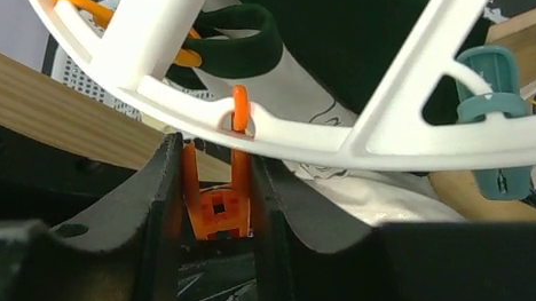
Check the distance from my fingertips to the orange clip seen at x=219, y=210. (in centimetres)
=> About 2.1 cm.
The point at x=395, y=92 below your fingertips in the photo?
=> No.
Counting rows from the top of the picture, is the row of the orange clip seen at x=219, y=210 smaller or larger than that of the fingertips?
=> Larger.
